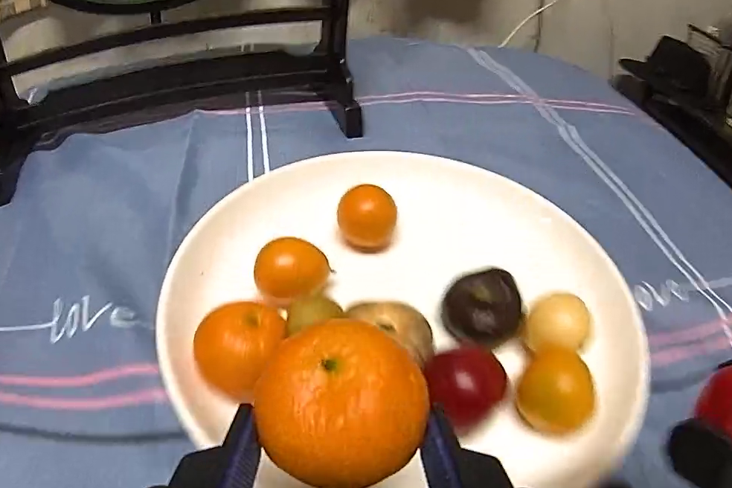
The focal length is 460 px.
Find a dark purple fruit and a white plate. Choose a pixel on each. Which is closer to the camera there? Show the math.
Dark purple fruit: pixel (483, 303), depth ≈ 22.5 cm
White plate: pixel (486, 190), depth ≈ 29.6 cm
Compare the depths: 22.5 < 29.6
Closer to the camera: dark purple fruit
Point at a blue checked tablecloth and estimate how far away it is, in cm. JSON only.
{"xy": [3, 272], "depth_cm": 26.4}
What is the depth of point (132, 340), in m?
0.217
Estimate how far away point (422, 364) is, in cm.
19.8
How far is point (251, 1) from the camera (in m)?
0.868
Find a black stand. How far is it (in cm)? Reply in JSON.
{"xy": [159, 71], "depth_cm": 37.6}
